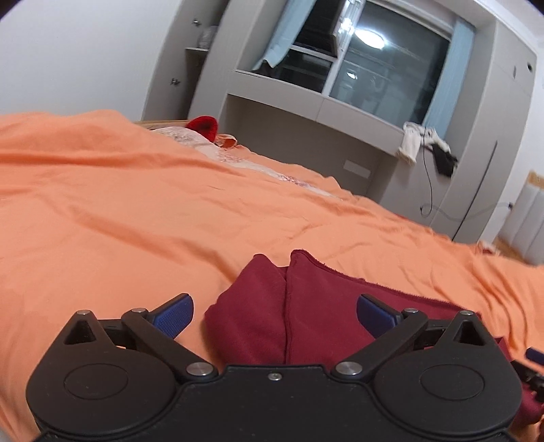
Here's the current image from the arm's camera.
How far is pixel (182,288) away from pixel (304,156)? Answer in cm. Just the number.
229.0

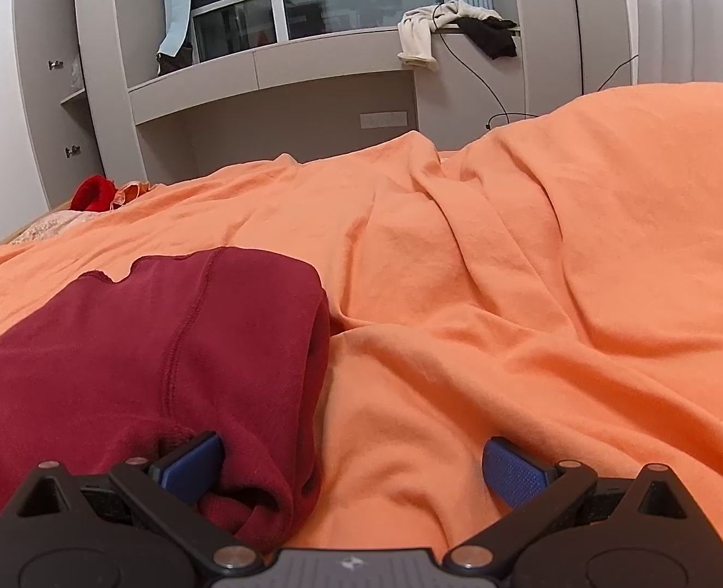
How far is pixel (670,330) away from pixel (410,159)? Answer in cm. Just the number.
36.0

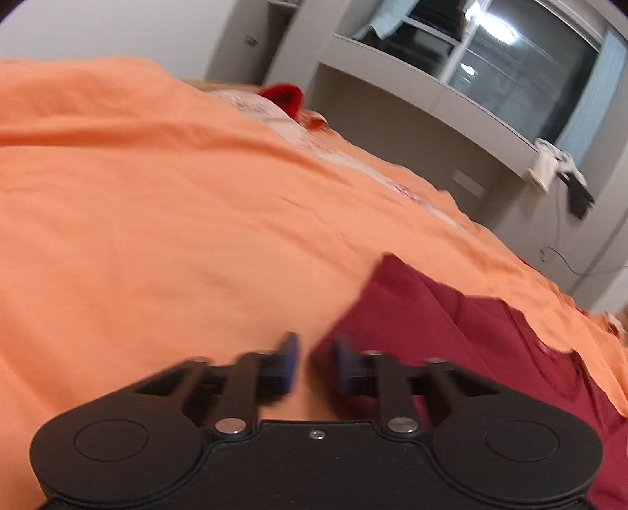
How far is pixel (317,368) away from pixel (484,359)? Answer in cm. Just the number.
13.5

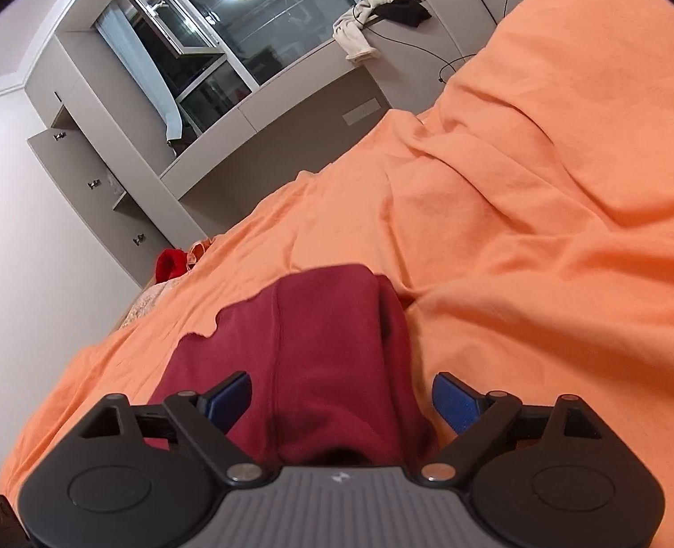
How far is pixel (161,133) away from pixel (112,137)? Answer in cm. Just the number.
39.7

